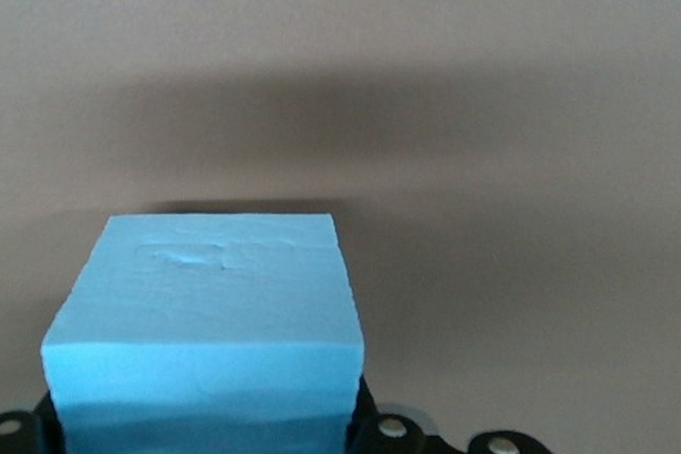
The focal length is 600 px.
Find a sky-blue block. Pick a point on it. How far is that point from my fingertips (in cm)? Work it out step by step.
Where the fingertips would meet: pixel (217, 369), depth: about 16.4 cm
Sky-blue block: pixel (204, 349), depth: about 11.4 cm
Forward = object depth - fingertip depth = 11.4 - 16.4 = -5.0 cm
Right of the fingertips: about 0.1 cm
Down from the fingertips: about -2.3 cm
Straight-line distance = sqrt(forward^2 + right^2 + down^2) = sqrt((-5.0)^2 + 0.1^2 + (-2.3)^2) = 5.5 cm
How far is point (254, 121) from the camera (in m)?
0.194
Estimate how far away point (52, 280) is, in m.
0.208
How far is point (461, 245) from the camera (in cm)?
19.9
